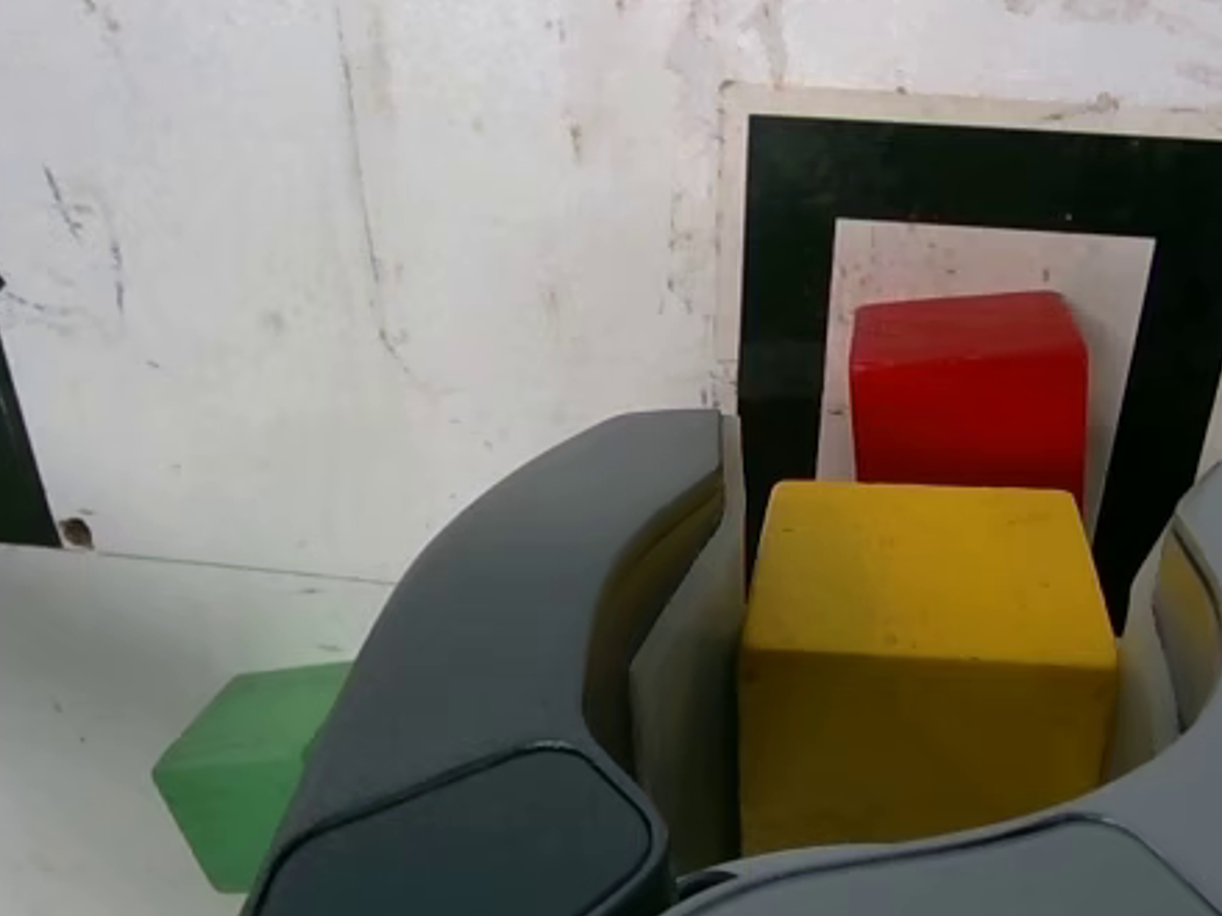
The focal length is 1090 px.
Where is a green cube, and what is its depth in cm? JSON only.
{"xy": [229, 775], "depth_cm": 25.0}
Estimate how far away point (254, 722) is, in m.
0.26
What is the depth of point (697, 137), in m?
0.21
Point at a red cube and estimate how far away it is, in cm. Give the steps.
Position in the image: (967, 385)
Edge pixels: (853, 399), (1086, 399)
Size in pixels = 1086 − 853 = 233 px
True size ≈ 3.8 cm
Depth = focal length × true size ÷ size in pixels = 1090 × 3.8 ÷ 233 = 17.8 cm
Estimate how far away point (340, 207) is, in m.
0.23
